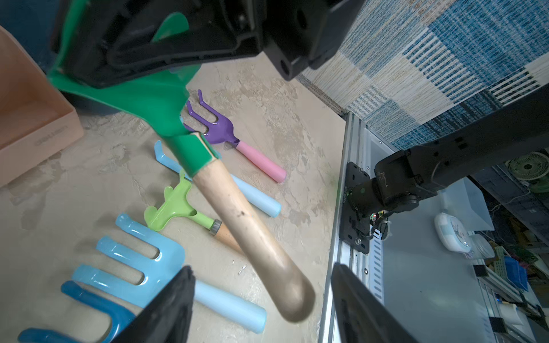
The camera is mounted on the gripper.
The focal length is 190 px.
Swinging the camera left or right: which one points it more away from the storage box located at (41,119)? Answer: right
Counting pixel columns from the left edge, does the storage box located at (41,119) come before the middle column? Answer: yes
